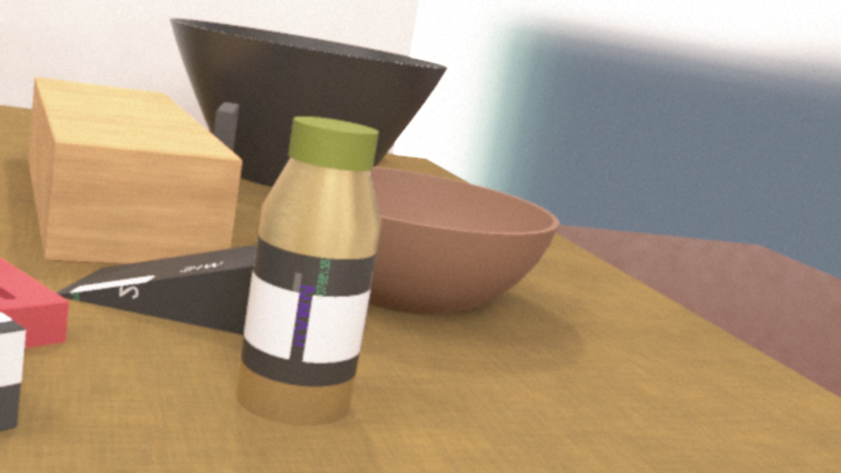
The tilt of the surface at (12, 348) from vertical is 0°.
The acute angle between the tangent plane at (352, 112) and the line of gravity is 27°.
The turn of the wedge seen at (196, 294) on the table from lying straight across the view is 6°.
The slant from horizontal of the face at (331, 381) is 89°.
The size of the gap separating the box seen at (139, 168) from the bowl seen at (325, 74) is 2.7 cm.
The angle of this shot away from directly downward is 77°.
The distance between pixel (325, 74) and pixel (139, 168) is 22.5 cm.
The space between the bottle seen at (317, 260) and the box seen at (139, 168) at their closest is 14.0 cm.
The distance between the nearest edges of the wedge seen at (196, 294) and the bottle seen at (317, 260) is 4.2 cm.
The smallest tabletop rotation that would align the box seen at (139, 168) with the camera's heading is 26°.
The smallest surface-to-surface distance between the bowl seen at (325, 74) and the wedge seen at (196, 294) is 23.7 cm.
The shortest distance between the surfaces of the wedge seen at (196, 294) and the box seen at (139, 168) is 0.6 cm.
